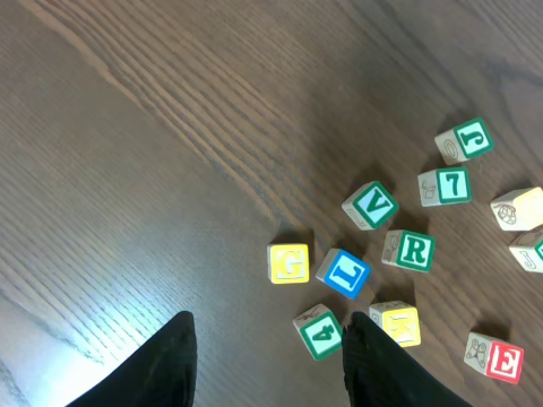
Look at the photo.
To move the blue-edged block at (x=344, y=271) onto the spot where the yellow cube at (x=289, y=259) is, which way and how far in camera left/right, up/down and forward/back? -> Left by 4.5 cm / up by 1.0 cm / back by 0.3 cm.
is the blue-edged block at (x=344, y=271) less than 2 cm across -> No.
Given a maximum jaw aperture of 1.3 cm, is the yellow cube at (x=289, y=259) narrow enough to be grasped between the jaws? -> No.
